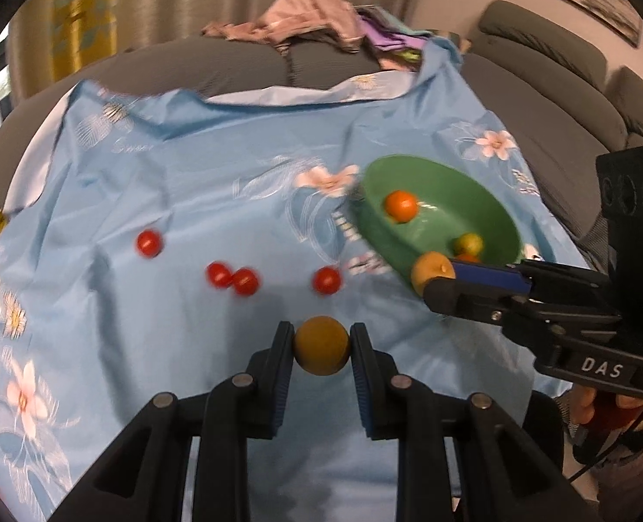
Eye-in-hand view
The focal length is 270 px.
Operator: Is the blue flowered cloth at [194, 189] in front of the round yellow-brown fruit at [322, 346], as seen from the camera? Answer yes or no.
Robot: no
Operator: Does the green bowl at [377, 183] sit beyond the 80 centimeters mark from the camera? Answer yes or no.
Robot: no
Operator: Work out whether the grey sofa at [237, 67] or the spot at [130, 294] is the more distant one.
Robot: the grey sofa at [237, 67]
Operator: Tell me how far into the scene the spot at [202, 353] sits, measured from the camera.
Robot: 20.8 centimeters
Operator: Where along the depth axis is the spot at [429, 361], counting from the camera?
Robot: 20.2 centimeters
